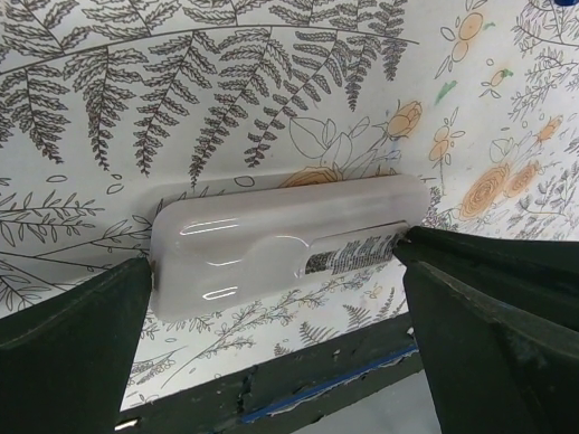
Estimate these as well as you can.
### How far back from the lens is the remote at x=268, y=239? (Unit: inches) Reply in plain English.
About 6.1 inches.

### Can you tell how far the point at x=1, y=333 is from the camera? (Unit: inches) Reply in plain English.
It's about 3.2 inches away.

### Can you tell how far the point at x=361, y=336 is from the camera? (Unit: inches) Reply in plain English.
Approximately 12.6 inches.

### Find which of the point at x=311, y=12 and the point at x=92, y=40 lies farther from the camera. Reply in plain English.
The point at x=311, y=12 sits farther back.

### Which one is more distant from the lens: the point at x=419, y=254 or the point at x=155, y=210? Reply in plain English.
That would be the point at x=419, y=254.

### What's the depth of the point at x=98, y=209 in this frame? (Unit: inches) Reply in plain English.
It's 5.3 inches away.

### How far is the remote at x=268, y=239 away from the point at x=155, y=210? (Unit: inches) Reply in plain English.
Roughly 1.6 inches in a straight line.

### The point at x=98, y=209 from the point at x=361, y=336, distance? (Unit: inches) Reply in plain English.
approx 9.3 inches

